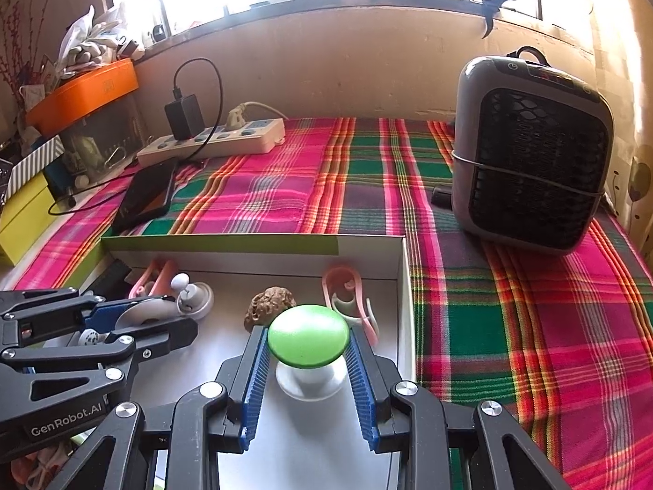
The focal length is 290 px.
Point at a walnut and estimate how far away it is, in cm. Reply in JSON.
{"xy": [277, 299], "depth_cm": 14.3}
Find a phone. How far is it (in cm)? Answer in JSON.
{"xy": [147, 200], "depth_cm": 29.4}
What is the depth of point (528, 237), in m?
0.155
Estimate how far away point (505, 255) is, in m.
0.173
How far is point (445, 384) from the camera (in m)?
0.123
